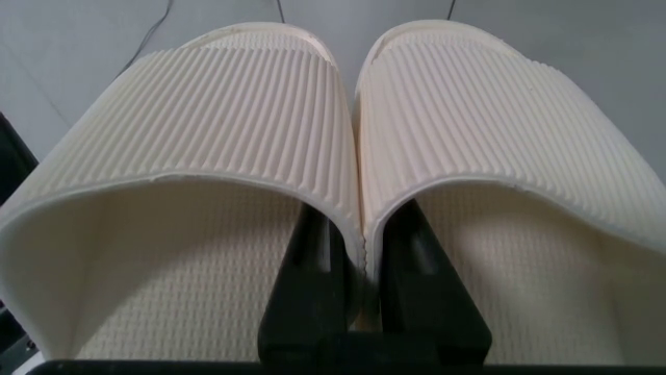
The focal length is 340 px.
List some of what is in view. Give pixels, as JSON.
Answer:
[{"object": "white slippers", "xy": [250, 135]}]

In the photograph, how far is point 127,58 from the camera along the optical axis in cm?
95.9

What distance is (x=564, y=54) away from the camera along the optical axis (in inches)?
17.02
